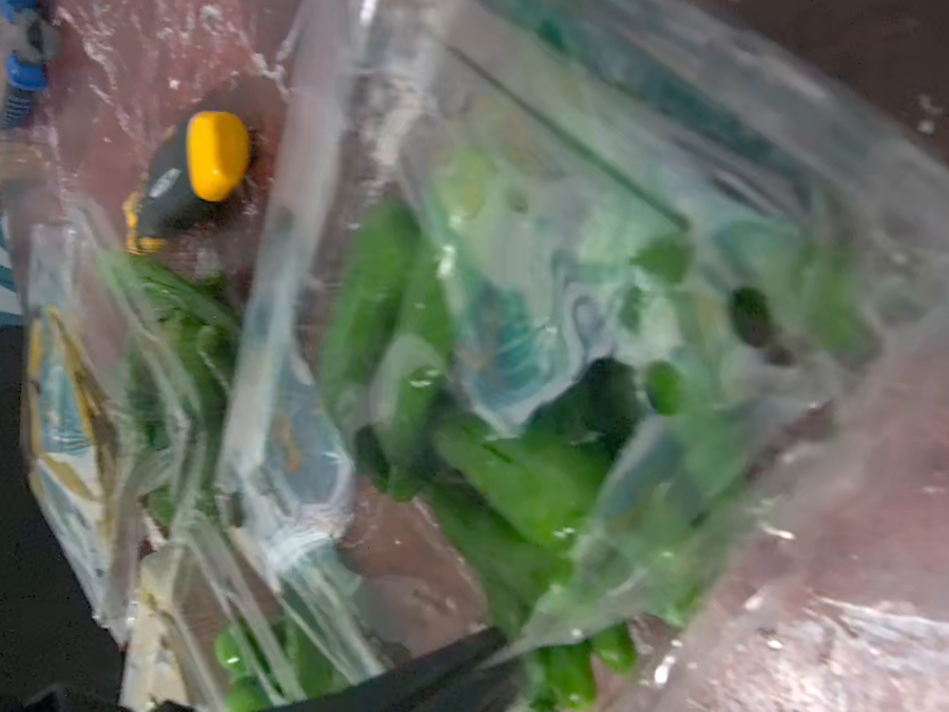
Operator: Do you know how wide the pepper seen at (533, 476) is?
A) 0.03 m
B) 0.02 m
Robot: B
